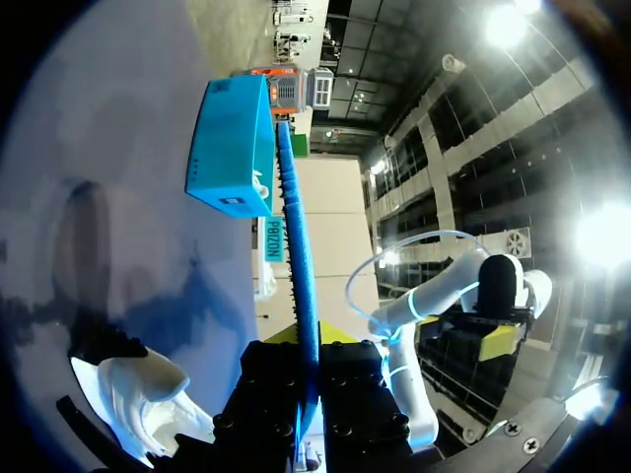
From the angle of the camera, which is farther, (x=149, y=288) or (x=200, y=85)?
(x=200, y=85)

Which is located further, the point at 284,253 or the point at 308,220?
the point at 308,220

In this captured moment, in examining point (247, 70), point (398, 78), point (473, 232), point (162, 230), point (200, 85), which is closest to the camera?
point (162, 230)

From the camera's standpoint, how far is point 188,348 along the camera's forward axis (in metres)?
0.309

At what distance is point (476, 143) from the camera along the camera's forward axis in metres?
3.627

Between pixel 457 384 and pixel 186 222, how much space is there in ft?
23.089

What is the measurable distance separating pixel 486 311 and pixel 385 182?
8515 mm

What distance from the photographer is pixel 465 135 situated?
414.9cm

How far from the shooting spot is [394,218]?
296.02 inches

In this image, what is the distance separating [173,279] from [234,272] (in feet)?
1.278

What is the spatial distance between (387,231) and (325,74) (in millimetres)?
6500

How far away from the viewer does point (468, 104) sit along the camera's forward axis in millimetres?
3737

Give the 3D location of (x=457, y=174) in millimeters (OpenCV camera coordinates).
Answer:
(4029, -1857, 4600)

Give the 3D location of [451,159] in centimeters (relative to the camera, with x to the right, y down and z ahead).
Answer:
(382.2, -228.9, 456.1)

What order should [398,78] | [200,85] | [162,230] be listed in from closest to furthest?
[162,230] → [200,85] → [398,78]

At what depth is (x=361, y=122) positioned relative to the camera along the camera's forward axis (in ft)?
25.927

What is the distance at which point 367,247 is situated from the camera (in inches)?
96.49

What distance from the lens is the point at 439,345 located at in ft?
16.391

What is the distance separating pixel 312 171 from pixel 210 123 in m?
2.451

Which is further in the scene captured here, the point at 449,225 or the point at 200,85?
the point at 449,225

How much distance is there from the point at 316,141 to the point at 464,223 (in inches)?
259.83

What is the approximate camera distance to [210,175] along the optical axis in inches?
13.61

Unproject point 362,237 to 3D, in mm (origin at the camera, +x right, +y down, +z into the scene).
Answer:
(589, -40, 2488)
